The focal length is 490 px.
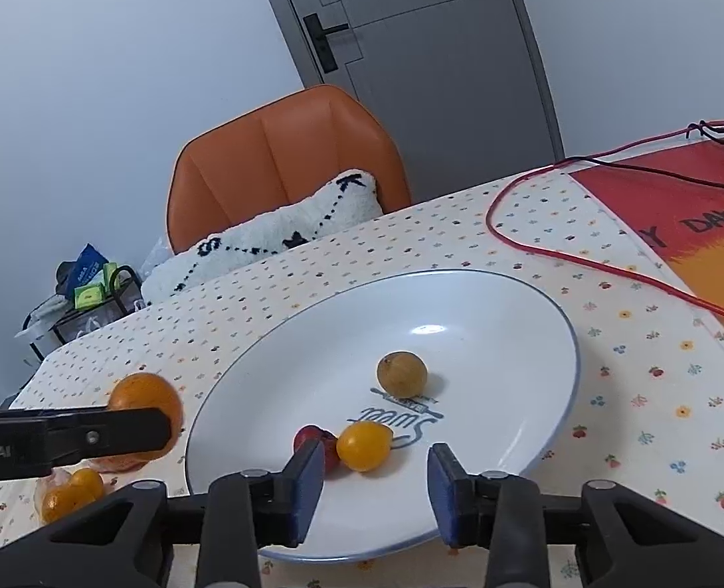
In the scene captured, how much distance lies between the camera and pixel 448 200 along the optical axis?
21.80 inches

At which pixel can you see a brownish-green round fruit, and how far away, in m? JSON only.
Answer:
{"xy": [401, 374], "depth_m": 0.266}

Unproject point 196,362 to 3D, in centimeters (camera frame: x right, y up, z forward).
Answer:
(-14.8, -5.9, 42.4)

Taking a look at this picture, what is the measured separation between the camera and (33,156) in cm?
182.1

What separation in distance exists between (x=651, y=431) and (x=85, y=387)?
20.37 inches

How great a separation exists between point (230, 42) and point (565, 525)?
197.8 cm

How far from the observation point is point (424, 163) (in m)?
1.927

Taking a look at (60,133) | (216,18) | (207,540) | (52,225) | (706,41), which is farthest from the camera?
(52,225)

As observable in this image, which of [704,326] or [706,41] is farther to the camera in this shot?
[706,41]

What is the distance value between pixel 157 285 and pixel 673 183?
849 millimetres

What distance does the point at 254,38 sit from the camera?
1.685 meters

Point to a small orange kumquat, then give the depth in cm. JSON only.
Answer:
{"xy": [363, 445], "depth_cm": 22.9}

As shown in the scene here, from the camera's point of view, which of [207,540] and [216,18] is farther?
[216,18]

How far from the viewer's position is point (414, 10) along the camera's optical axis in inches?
64.67

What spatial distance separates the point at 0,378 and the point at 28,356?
0.619m

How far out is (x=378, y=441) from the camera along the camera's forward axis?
23.0 cm

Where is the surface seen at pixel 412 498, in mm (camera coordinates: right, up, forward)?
(23, -93, 212)

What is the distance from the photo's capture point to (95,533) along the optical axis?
70 millimetres

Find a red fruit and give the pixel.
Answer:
(305,437)

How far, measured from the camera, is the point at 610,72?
119.2 cm
